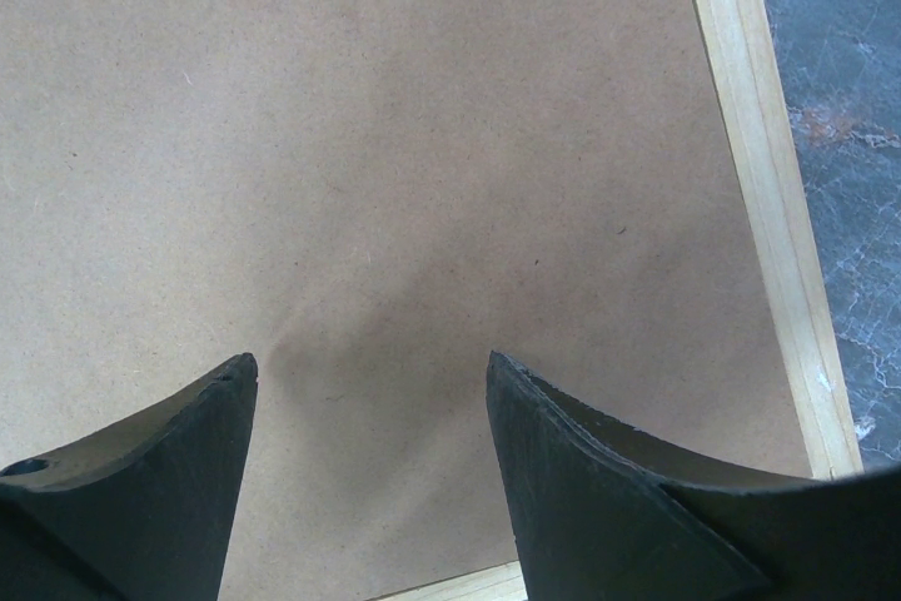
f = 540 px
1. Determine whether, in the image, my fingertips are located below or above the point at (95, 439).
above
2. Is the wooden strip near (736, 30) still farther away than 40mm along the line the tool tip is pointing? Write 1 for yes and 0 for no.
1
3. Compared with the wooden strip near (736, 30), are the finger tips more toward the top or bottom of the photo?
bottom
